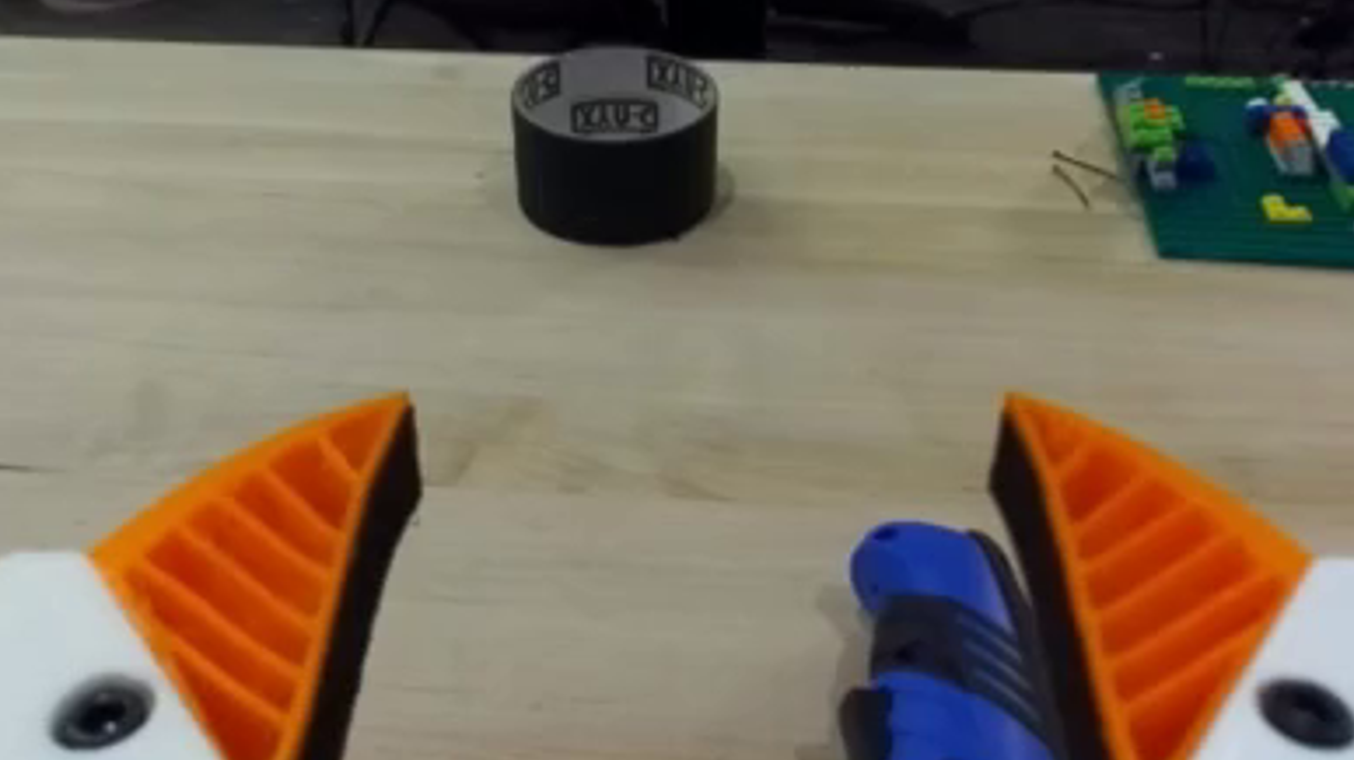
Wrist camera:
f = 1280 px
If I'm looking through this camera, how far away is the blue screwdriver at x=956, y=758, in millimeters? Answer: 283 mm
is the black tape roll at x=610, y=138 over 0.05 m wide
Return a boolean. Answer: true
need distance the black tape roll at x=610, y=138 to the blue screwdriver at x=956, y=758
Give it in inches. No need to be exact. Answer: 11 in
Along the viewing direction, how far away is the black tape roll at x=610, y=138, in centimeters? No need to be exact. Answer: 50 cm
